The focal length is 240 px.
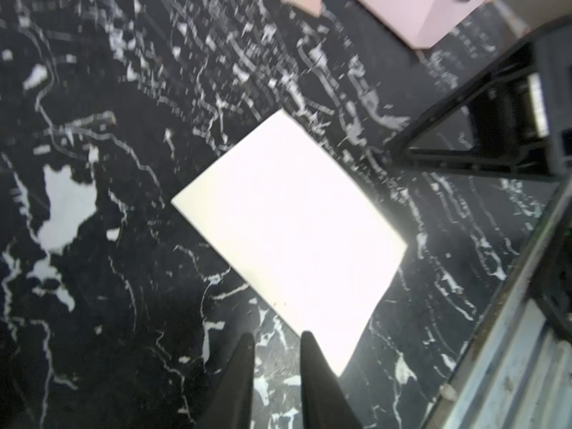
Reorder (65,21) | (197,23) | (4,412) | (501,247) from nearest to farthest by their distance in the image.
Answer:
(4,412)
(65,21)
(197,23)
(501,247)

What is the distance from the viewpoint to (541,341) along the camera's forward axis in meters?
0.225

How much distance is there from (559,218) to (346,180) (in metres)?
0.294

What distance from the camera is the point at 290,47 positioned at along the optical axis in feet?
0.669

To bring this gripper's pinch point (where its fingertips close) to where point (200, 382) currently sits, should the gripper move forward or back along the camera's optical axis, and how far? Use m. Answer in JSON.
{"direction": "forward", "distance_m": 0.026}

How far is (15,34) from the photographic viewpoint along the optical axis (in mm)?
128

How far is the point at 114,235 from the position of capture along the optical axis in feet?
0.406

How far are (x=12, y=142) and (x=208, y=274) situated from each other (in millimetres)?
117

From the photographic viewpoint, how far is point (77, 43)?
0.140 meters

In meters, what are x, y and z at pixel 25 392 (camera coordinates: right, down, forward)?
(-0.110, 0.070, 0.099)

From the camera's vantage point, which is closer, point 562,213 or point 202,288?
point 202,288

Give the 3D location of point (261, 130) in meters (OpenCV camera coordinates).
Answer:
(-0.018, -0.057, 0.172)

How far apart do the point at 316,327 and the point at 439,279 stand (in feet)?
0.386

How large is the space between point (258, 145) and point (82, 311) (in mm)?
130

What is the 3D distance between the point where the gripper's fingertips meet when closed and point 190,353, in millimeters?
57

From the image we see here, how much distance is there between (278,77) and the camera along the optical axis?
0.625 feet

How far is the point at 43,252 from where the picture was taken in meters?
0.111

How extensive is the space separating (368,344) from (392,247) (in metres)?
0.069

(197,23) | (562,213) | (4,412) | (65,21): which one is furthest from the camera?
(562,213)

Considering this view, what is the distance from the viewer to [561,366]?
0.737 ft

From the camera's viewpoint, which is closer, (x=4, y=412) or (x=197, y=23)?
(x=4, y=412)

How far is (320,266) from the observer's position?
163mm

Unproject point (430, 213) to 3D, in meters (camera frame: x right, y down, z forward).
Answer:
(0.127, -0.001, 0.216)

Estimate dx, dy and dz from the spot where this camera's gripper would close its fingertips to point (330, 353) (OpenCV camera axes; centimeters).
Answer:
(3.0, 3.2, 5.5)

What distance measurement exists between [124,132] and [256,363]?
14.5 cm

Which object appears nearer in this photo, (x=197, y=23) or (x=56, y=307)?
(x=56, y=307)

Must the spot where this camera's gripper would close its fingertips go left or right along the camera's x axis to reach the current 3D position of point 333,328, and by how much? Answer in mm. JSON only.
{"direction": "right", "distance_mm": 33}
